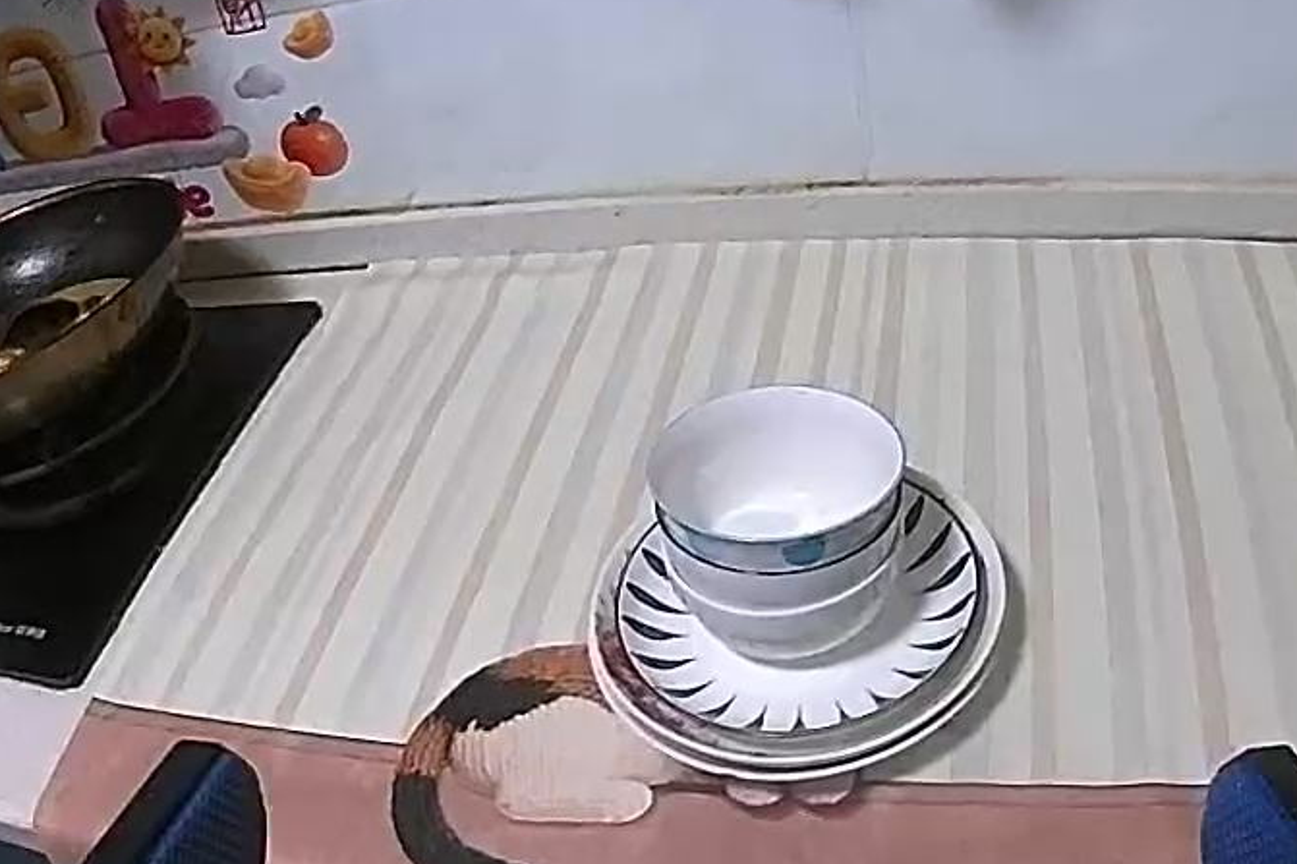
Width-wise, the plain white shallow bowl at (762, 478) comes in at 11.6 centimetres.
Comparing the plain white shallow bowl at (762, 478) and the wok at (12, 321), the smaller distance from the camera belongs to the plain white shallow bowl.
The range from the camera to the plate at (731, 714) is 54.8 centimetres.
